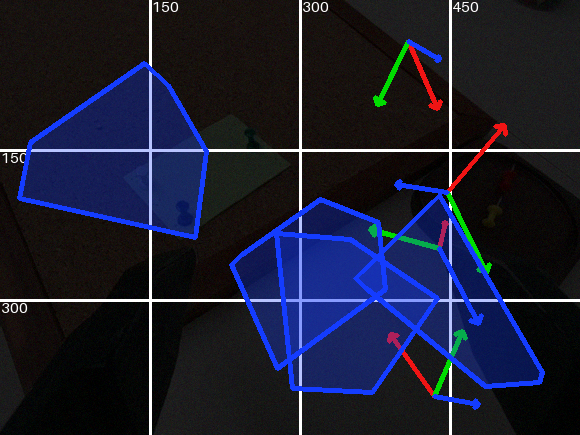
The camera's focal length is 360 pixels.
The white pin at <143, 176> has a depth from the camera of 176 mm.
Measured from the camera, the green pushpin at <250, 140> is 200 mm away.
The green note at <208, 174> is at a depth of 194 mm.
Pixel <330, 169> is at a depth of 207 mm.
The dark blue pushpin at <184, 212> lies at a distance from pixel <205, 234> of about 15 mm.
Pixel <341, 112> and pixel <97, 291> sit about 174 mm from each other.
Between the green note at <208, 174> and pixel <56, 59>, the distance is 137 mm.
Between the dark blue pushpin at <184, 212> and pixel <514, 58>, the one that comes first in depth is the dark blue pushpin at <184, 212>.
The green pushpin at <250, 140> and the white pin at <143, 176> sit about 61 mm from each other.
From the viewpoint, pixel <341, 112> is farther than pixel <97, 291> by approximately 75 mm.
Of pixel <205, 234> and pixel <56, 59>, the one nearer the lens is pixel <205, 234>.
